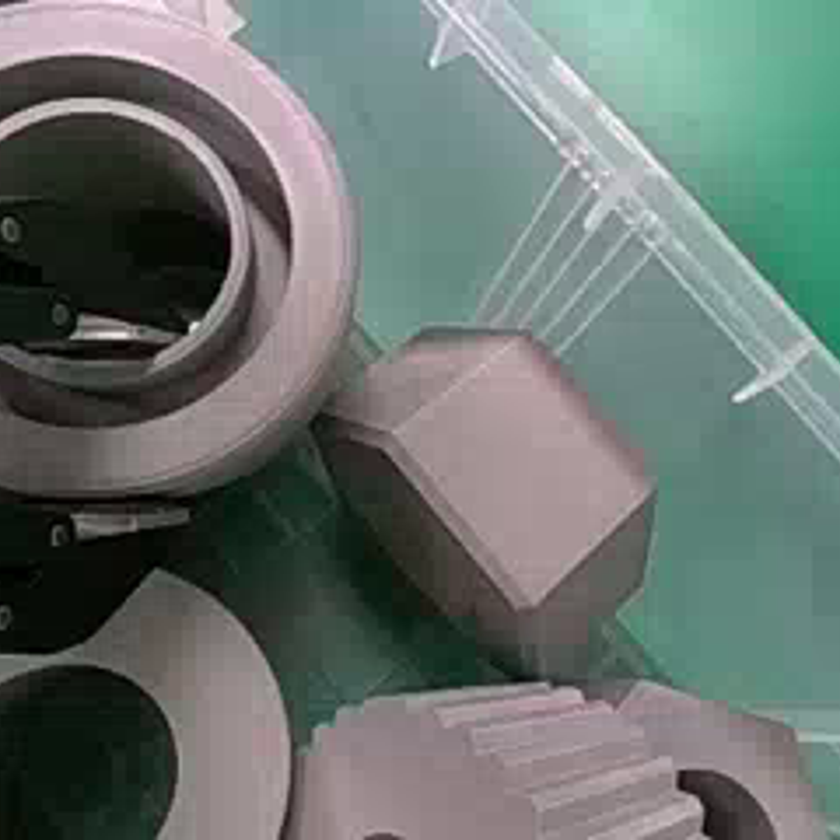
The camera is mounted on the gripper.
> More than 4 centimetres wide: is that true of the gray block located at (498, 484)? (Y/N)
Y
